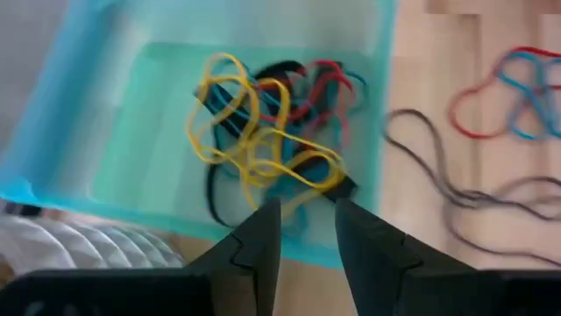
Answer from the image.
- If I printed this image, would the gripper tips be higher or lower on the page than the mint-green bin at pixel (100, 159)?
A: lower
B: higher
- A
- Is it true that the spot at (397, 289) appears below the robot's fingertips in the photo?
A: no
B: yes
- B
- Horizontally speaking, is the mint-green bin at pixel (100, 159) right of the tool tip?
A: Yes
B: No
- B
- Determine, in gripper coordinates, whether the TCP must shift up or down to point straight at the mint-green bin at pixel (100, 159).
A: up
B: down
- B
